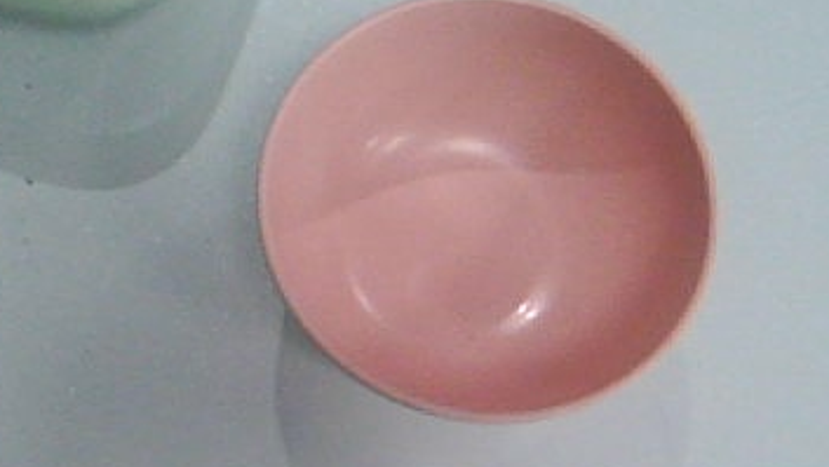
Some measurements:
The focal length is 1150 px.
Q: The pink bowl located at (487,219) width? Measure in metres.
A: approx. 0.132 metres
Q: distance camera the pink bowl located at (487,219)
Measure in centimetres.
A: approx. 38.1 centimetres
